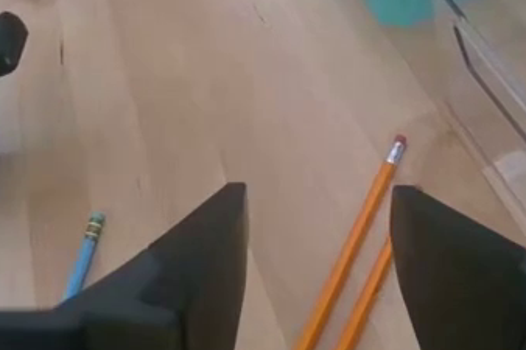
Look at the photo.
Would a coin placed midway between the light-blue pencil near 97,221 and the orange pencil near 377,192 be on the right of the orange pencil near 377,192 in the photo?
no
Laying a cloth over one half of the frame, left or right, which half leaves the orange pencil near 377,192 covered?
right
